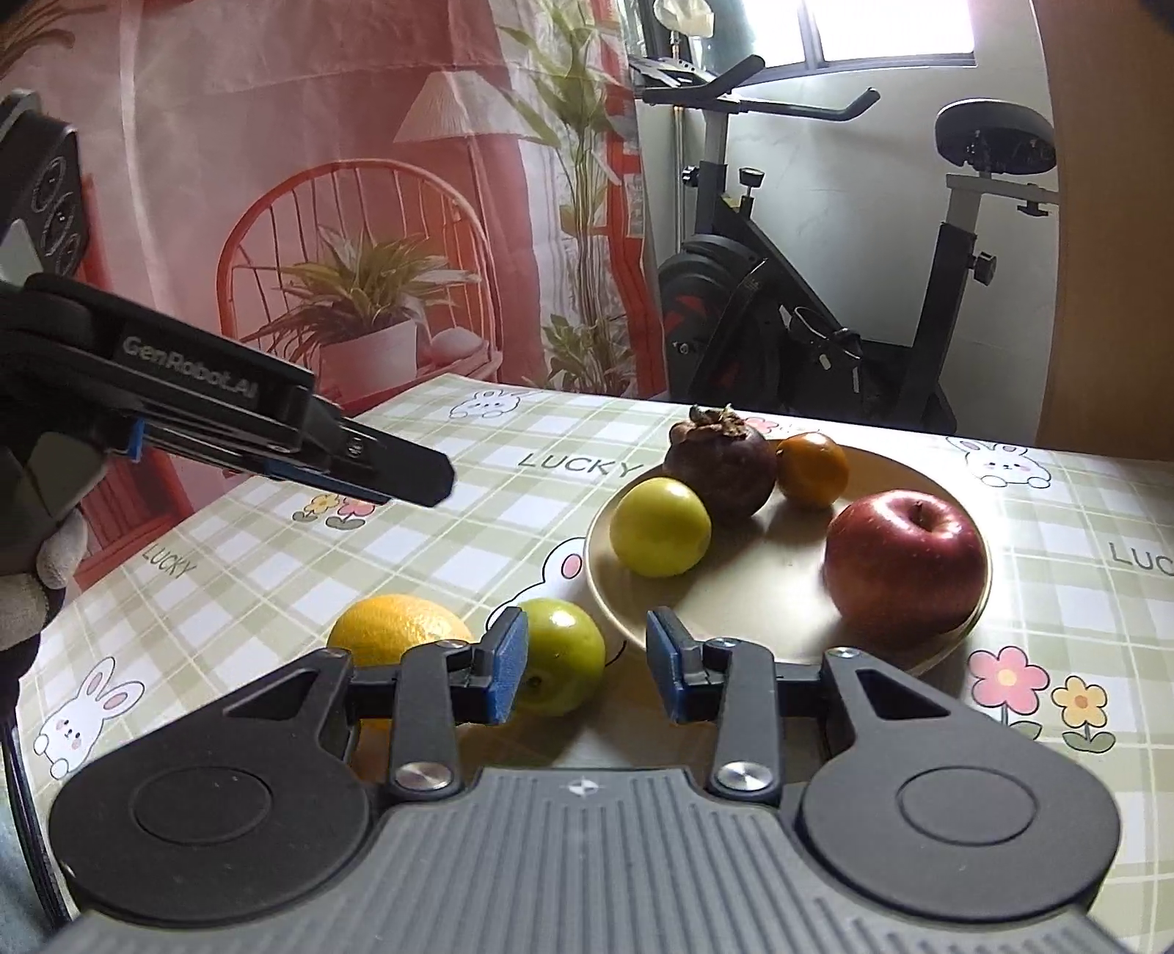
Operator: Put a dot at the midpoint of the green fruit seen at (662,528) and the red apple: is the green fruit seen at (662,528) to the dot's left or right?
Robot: Left
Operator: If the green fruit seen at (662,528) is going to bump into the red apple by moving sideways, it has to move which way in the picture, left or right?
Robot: Right
